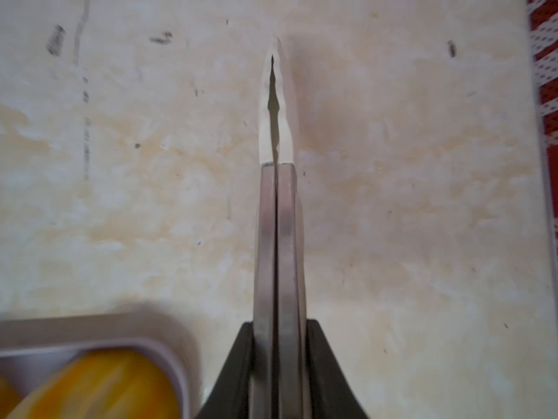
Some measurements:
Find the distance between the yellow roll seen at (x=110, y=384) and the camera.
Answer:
~12.4 cm
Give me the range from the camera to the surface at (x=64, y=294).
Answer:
~15.3 cm
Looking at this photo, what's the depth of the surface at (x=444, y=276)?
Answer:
~17.3 cm
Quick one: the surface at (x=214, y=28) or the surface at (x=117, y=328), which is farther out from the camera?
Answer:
the surface at (x=214, y=28)
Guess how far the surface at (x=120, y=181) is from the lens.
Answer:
~16.2 cm
